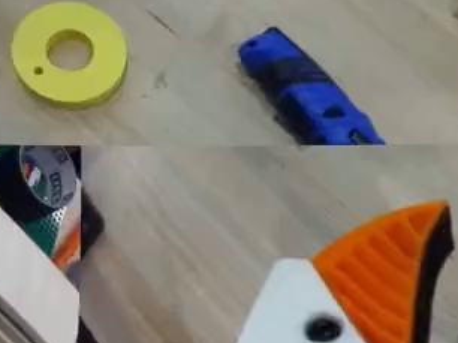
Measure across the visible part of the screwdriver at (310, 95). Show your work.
True size ≈ 5.4 cm
Edge pixels: (281, 123), (330, 77)
Apparent size = √((330 − 281)² + (123 − 77)²) = 67 px
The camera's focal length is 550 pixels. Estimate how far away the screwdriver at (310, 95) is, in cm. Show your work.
Distance from the camera = focal length × true size ÷ apparent size = 550 × 5.4 ÷ 67 = 44.3 cm
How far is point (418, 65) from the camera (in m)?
0.51
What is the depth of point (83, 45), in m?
0.45
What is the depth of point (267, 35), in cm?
45.3
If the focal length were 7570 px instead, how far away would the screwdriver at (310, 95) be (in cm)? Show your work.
Distance from the camera = focal length × true size ÷ apparent size = 7570 × 5.4 ÷ 67 = 610.1 cm
